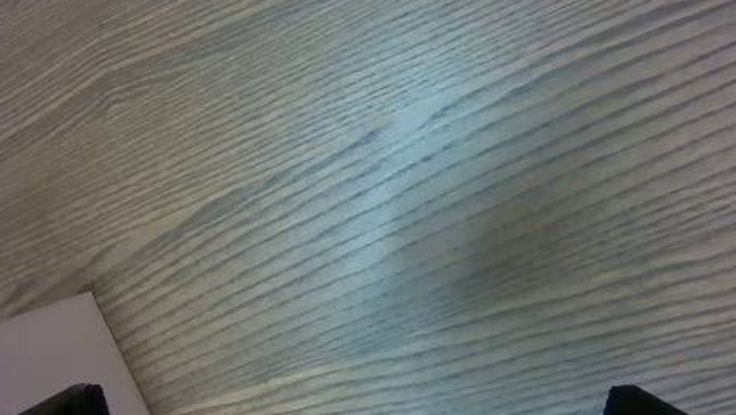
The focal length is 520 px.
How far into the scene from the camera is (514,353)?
0.298 metres

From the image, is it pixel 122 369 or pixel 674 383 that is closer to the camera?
pixel 674 383

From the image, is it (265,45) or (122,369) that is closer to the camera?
(265,45)

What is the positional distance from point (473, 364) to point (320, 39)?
20.9 centimetres

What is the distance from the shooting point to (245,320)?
1.062 ft

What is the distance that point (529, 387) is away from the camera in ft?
0.977

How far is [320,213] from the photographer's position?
1.017 ft

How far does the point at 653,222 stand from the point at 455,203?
0.104m

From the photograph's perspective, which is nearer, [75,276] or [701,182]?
[701,182]

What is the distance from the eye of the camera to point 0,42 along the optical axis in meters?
0.338

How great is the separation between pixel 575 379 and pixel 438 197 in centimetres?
12.9

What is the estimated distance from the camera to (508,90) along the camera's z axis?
11.31 inches

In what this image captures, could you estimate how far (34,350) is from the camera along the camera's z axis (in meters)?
0.283

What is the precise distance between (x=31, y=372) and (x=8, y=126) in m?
0.171

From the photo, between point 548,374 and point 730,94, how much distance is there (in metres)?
0.174

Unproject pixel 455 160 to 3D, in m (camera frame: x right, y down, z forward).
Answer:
(0.049, -0.026, 0.295)

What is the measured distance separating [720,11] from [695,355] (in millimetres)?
178

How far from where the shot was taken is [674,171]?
0.276 meters

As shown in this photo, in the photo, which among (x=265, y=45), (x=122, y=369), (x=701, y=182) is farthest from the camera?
(x=122, y=369)

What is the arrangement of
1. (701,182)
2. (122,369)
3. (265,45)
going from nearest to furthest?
(701,182)
(265,45)
(122,369)

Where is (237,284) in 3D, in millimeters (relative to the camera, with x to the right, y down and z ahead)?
(-83, 49, 323)

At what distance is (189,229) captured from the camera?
325mm

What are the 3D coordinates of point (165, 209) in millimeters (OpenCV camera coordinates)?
(-130, 2, 327)
